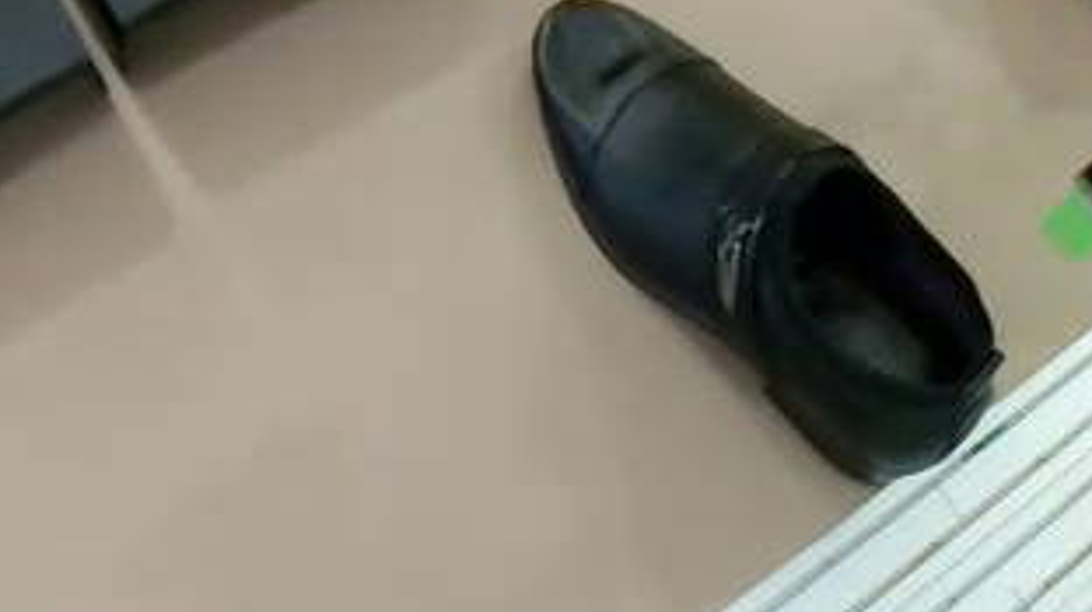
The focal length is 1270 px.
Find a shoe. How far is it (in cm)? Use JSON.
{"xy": [722, 204], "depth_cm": 51.6}
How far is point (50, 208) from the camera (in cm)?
53.4
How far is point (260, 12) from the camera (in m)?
0.577
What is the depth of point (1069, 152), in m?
0.637
